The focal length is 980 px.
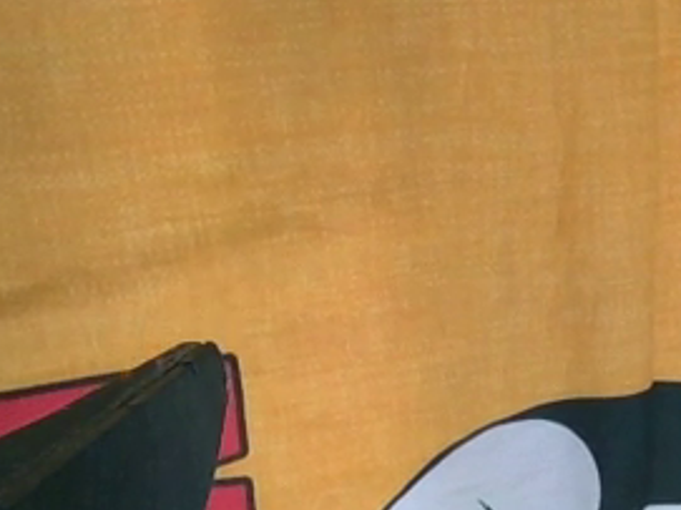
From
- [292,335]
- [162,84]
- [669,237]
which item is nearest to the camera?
[162,84]

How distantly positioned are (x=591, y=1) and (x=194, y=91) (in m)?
0.12

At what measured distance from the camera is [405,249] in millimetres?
297

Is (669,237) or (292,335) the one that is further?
(669,237)

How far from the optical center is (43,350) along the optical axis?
0.28m

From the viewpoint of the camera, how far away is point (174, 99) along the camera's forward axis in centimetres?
26.8

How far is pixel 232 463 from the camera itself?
30.0 centimetres

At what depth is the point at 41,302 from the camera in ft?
0.89

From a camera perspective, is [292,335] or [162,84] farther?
[292,335]

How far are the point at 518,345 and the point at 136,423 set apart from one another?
0.697 ft

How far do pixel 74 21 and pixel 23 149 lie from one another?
0.04 metres

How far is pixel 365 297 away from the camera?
0.978ft

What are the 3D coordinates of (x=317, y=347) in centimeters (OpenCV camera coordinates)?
(-0.6, 2.8, 29.8)

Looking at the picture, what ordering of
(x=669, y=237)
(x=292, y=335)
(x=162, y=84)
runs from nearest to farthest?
(x=162, y=84), (x=292, y=335), (x=669, y=237)

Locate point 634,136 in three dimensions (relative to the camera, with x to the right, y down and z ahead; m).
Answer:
(0.095, -0.038, 0.307)

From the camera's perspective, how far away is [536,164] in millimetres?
300

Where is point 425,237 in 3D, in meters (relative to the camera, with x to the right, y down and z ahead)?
(0.026, -0.005, 0.298)

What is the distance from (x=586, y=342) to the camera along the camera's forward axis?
1.050 ft

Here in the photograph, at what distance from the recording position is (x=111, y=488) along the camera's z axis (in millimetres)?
115

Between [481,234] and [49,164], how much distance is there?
125 mm

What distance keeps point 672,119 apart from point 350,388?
0.443 ft
